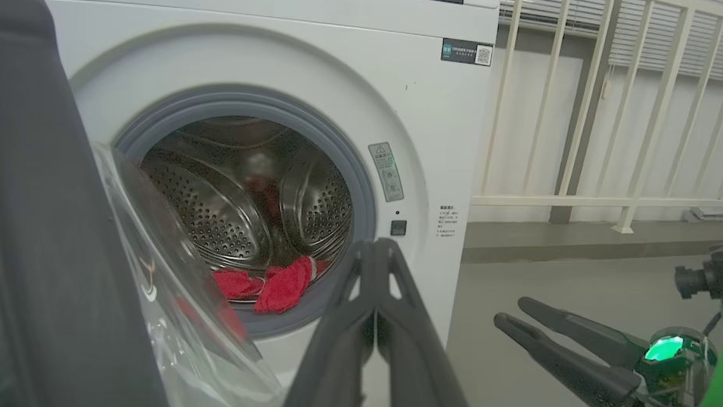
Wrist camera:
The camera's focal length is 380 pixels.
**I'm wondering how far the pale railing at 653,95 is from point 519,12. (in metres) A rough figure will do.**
0.70 m.

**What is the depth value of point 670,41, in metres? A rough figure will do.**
1.41 m.

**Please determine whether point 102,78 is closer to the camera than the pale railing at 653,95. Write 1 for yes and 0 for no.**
1

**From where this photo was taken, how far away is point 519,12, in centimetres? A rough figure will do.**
131 cm.

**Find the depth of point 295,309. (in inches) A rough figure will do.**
21 in.

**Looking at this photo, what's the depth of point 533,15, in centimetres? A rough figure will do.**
134 cm.

